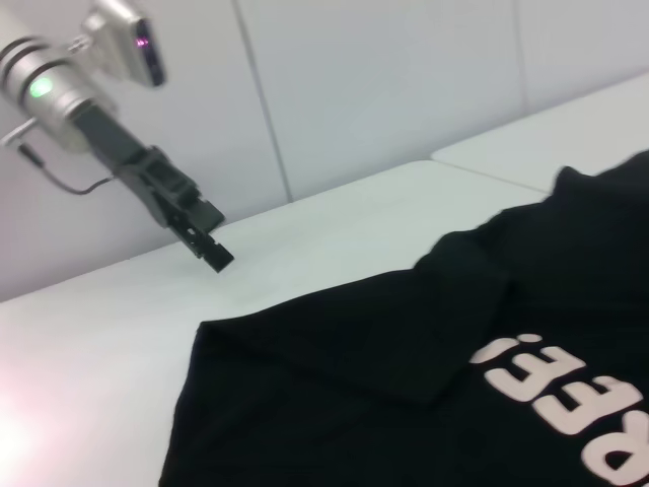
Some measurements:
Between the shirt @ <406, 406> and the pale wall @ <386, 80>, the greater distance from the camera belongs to the pale wall.
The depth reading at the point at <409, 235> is 627 mm.
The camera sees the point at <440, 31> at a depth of 850 mm.
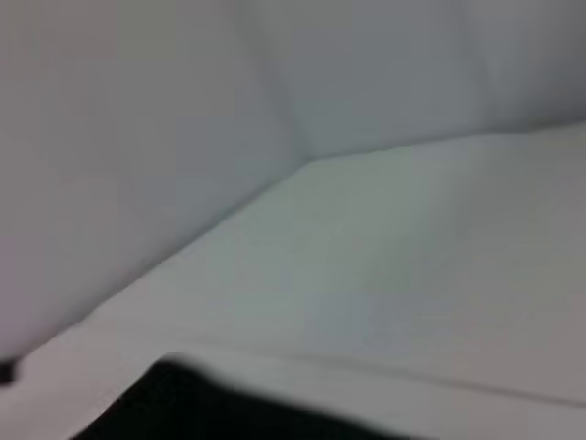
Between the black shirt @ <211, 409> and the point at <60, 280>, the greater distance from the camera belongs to the point at <60, 280>.
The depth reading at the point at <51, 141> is 802 mm.
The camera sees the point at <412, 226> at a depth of 691 mm.
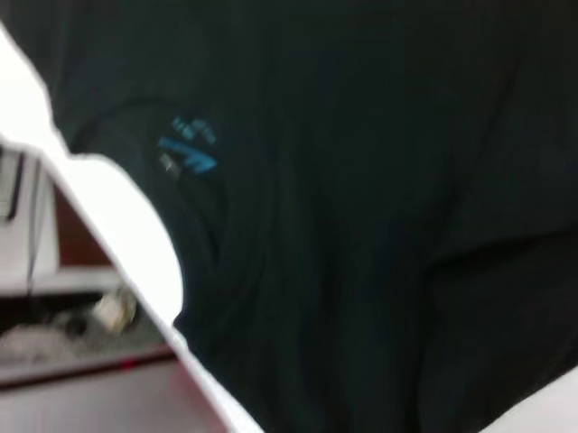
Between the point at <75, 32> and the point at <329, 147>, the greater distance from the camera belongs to the point at <75, 32>.
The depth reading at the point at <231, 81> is 306 mm.
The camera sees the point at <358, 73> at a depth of 270 mm.
